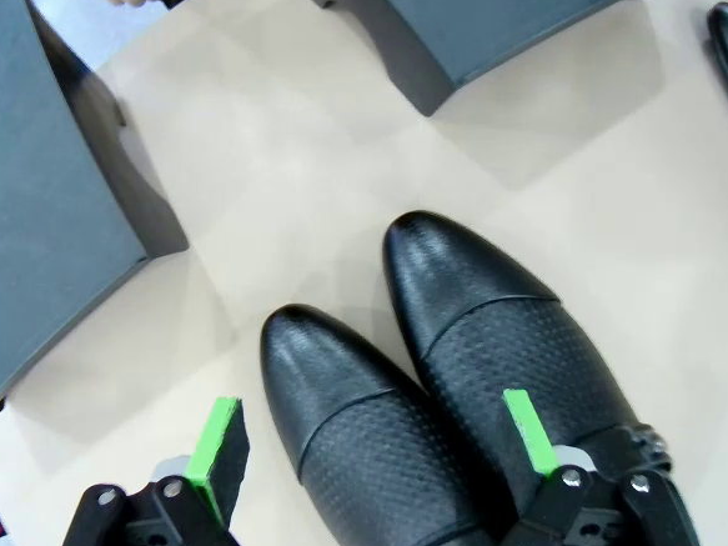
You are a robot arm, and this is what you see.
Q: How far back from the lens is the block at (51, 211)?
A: Approximately 208 millimetres.
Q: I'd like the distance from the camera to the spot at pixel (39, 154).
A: The camera is 206 millimetres from the spot at pixel (39, 154).
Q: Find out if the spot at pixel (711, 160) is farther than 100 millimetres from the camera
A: Yes.
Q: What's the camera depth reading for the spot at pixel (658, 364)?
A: Its depth is about 230 millimetres.
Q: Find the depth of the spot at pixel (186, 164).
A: Roughly 284 millimetres.
